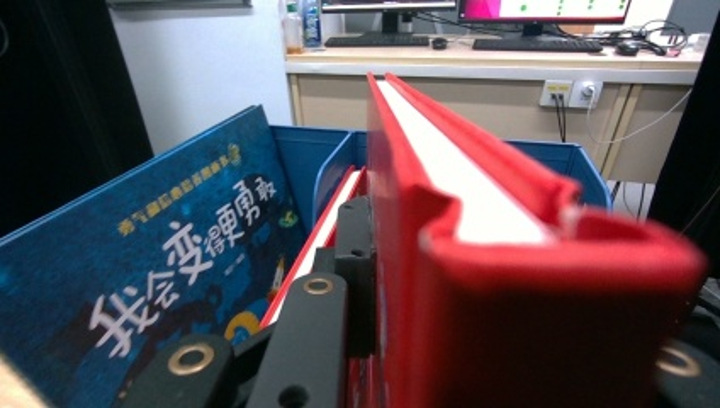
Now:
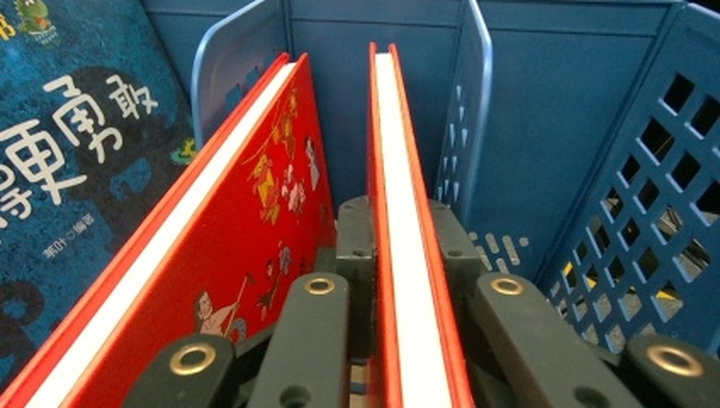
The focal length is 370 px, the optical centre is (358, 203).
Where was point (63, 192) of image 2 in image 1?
[234, 241]
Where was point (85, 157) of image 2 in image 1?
[244, 222]
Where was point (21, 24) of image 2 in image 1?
[229, 158]
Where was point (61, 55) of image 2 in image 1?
[241, 170]
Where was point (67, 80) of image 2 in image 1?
[241, 182]
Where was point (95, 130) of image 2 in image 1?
[249, 207]
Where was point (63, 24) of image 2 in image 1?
[243, 154]
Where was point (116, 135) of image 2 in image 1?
[256, 210]
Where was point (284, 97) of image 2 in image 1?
[353, 194]
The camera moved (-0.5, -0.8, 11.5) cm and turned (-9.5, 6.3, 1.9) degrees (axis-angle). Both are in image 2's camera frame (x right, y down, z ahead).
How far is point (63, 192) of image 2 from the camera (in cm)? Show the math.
Same point in image 1: (234, 241)
Lens distortion: small
Without the rotation = (234, 241) rotated by (9.5, -6.3, -1.9) degrees = (188, 185)
Parallax in x = 188 - 63 = 125 px
Pixels from centre = 188 - 358 = -170 px
Depth = (focal length * move right - pixels from centre * move ahead) / parallax = (370 * (-0.5) - (-170) * 11.5) / 125 = (-185 - (-1955)) / 125 = 1770 / 125 = 14.2 cm
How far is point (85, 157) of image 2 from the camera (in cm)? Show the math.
Same point in image 1: (244, 222)
Lens distortion: small
Without the rotation = (244, 222) rotated by (9.5, -6.3, -1.9) degrees = (197, 165)
Parallax in x = 197 - 85 = 112 px
Pixels from centre = 197 - 358 = -161 px
Depth = (focal length * move right - pixels from centre * move ahead) / parallax = (370 * (-0.5) - (-161) * 11.5) / 112 = (-185 - (-1851.5)) / 112 = 1666.5 / 112 = 14.9 cm
